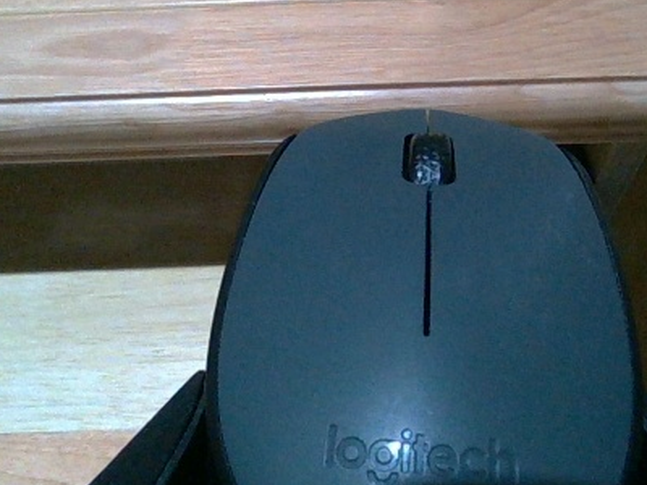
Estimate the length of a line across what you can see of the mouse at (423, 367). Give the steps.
True size ~ 5.3 cm
Endpoints: (207, 367), (638, 367)
Size in pixels = 638 - 207 = 431 px
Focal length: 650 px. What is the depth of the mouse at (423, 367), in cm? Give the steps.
Distance = focal length * true size / size in pixels = 650 * 5.3 / 431 = 8.0 cm
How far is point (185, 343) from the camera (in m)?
0.219
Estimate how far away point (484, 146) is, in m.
0.098
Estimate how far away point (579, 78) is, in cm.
17.4
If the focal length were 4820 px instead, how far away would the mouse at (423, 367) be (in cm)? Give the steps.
Distance = focal length * true size / size in pixels = 4820 * 5.3 / 431 = 59.3 cm
